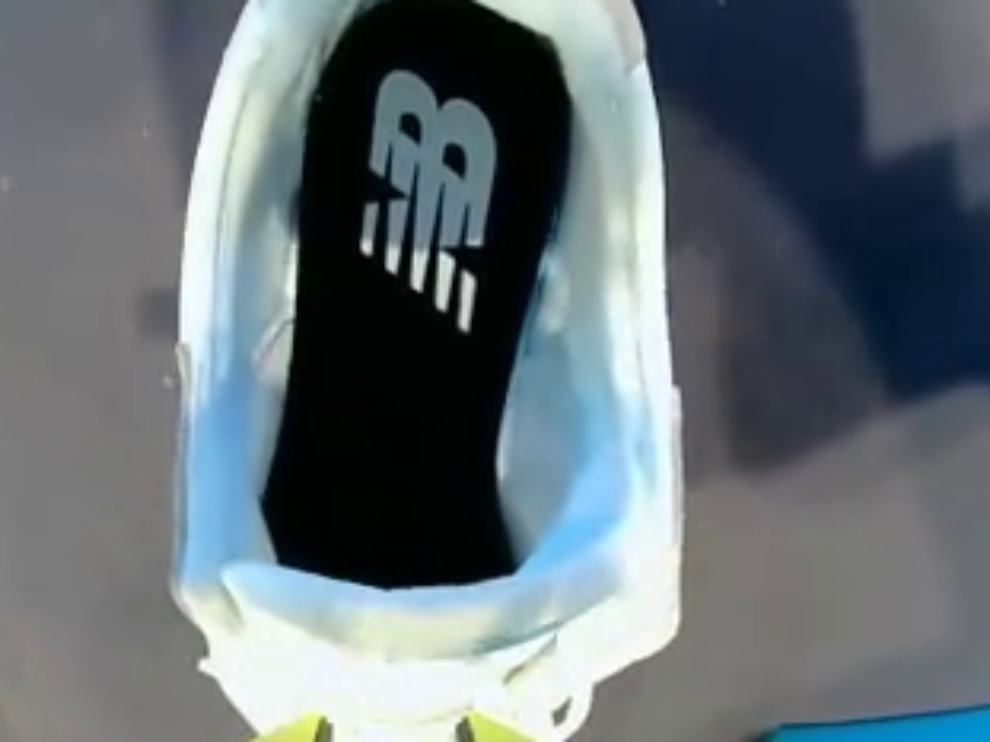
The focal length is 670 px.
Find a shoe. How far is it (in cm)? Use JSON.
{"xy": [428, 412], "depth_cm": 17.1}
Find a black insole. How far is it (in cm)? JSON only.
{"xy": [444, 116], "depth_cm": 13.5}
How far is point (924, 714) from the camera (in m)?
0.270
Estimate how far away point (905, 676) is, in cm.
25.7
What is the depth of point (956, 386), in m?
0.193
